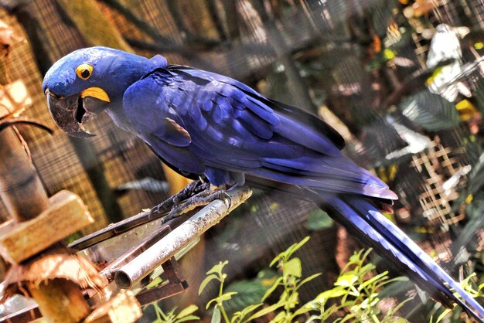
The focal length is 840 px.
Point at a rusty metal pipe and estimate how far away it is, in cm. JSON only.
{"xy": [178, 238], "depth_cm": 133.3}
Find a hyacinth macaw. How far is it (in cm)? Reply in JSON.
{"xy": [238, 143], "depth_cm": 158.9}
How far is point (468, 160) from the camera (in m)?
2.110
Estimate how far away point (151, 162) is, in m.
2.271
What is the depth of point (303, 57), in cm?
215.8
